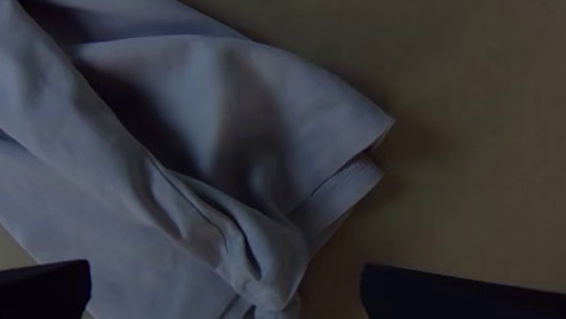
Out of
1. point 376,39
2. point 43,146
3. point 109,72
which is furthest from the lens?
point 376,39

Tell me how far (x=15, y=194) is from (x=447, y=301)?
24.7 cm

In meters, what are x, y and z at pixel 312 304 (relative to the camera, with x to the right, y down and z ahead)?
(0.018, 0.082, 0.237)

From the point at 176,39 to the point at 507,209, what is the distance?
0.219 metres

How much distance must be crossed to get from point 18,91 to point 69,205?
7.6 cm

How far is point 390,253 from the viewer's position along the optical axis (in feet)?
0.793

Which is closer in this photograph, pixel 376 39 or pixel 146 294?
pixel 146 294

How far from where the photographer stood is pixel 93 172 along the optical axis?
19.1 centimetres

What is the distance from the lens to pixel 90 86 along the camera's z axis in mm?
212

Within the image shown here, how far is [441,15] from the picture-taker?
254mm

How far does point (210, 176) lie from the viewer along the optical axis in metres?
0.212

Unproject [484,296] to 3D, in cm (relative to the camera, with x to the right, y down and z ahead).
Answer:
(3.6, 2.4, 6.8)

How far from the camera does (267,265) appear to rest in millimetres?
195

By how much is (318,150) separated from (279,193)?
0.031 meters

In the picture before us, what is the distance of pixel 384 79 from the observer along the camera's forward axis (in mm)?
248

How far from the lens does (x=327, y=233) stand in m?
0.237

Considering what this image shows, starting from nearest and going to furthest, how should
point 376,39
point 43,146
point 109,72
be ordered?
point 43,146 < point 109,72 < point 376,39

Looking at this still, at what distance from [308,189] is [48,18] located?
0.186m

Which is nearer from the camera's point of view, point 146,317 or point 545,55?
point 146,317

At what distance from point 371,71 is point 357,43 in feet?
0.060

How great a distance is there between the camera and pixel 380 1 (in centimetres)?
25.2

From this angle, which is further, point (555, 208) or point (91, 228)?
point (555, 208)

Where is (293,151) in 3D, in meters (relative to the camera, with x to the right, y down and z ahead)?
(0.005, -0.004, 0.229)
